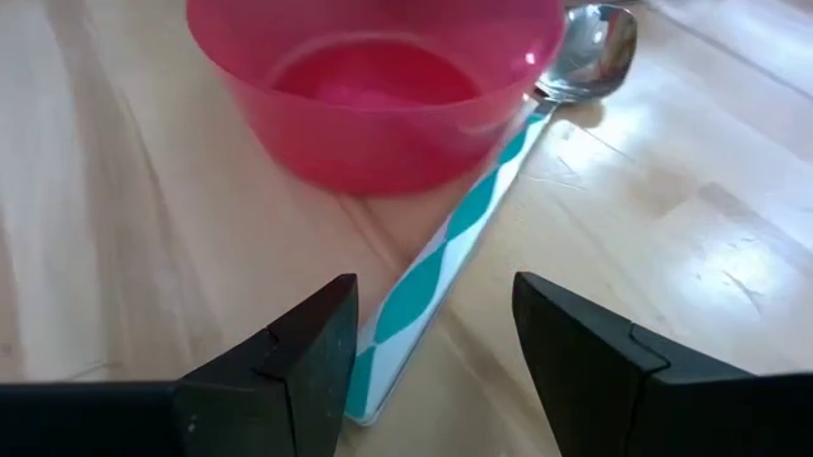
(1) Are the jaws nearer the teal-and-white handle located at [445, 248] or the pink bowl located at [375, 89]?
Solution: the teal-and-white handle
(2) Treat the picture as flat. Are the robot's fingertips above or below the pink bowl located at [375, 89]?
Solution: below
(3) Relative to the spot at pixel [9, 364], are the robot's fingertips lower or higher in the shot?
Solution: higher
